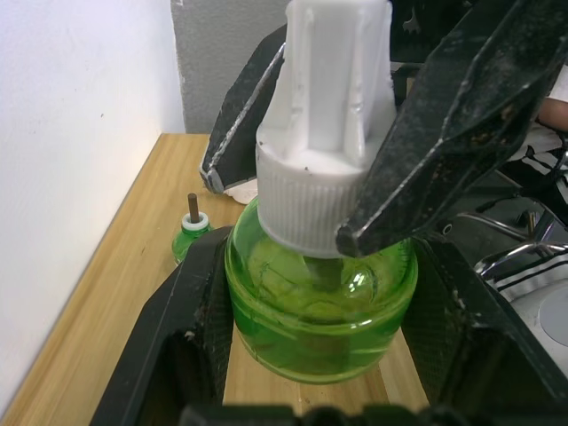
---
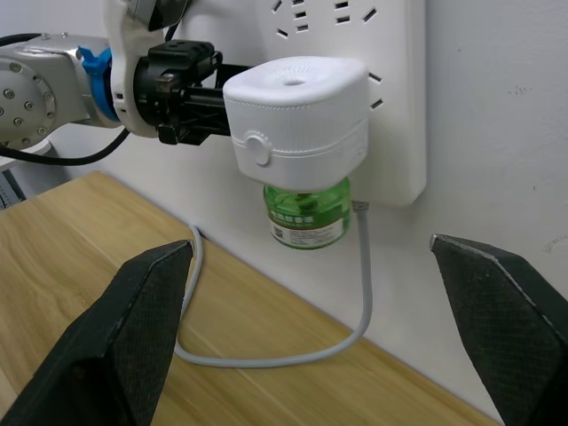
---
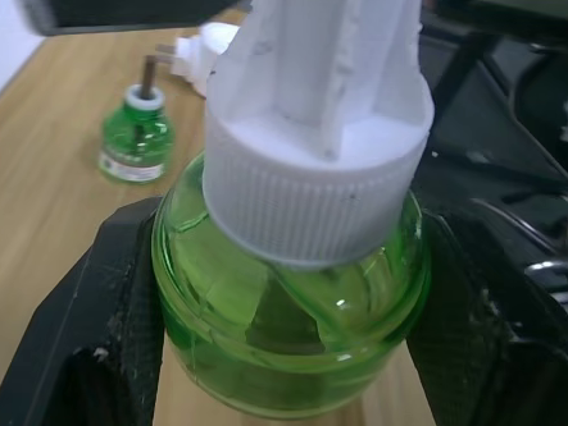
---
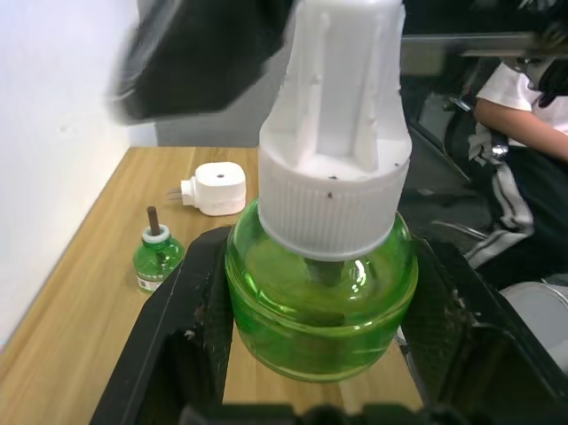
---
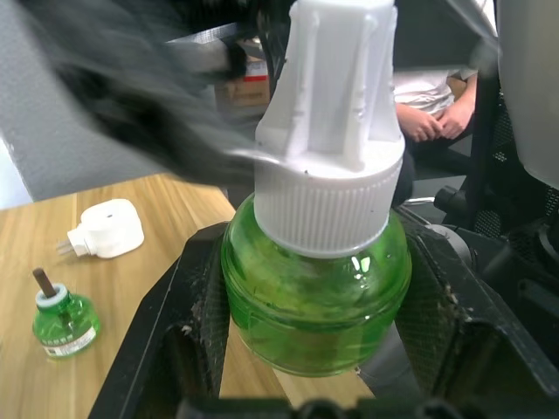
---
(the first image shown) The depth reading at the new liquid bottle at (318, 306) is 2.5 inches.
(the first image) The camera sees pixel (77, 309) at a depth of 11.3 inches.
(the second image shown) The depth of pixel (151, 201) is 22.9 inches.
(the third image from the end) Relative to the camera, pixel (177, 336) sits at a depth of 3.0 inches.
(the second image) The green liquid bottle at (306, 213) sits 6.8 inches from the camera.
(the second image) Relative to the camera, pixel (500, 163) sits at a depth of 8.2 inches.
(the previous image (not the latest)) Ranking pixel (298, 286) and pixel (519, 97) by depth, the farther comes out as pixel (519, 97).
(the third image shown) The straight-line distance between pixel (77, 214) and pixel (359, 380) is 9.7 inches.
